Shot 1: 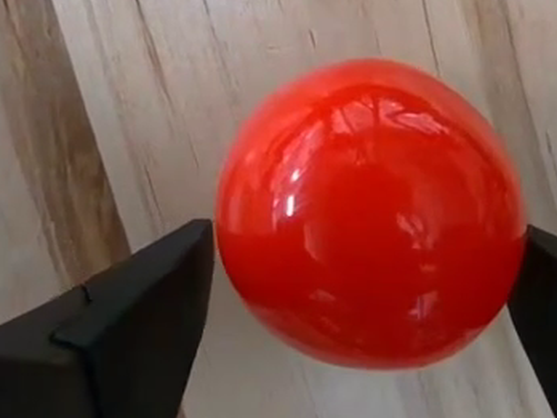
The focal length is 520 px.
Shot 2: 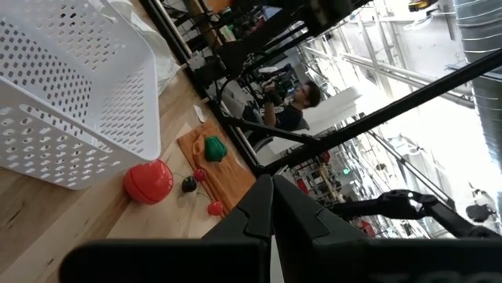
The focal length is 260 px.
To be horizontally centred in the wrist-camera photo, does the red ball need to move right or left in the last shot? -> right
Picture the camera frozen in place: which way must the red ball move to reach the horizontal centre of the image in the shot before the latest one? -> left
